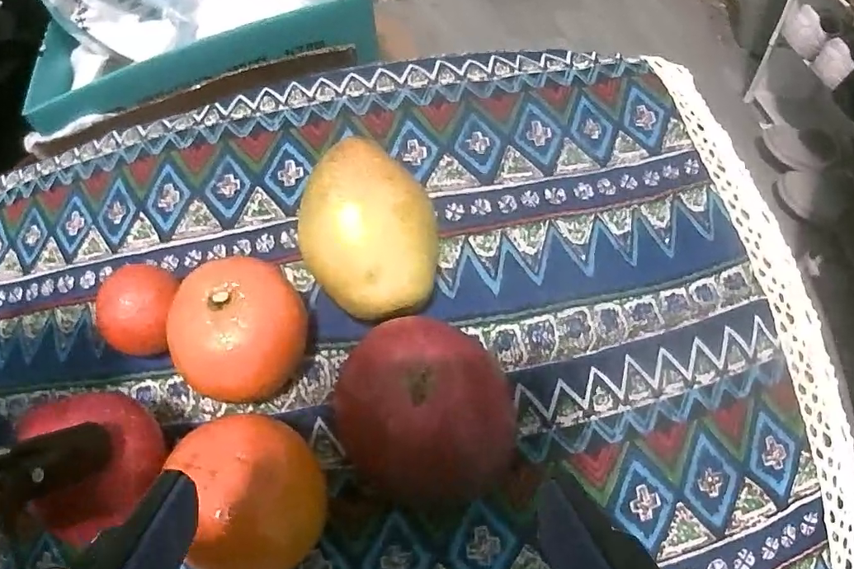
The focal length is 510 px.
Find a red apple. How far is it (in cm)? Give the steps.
Location: (421, 400)
Opposite edges: (411, 316), (436, 505)
Apparent size = sqrt((436 - 411)**2 + (505 - 316)**2) = 191 px
Physical size ~ 6.9 cm
Depth = focal length * physical size / apparent size = 510 * 6.9 / 191 = 18.4 cm
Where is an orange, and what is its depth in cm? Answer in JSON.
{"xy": [261, 486], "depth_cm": 16.6}
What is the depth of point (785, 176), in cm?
63.3
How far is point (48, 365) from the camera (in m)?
0.252
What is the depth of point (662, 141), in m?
0.244
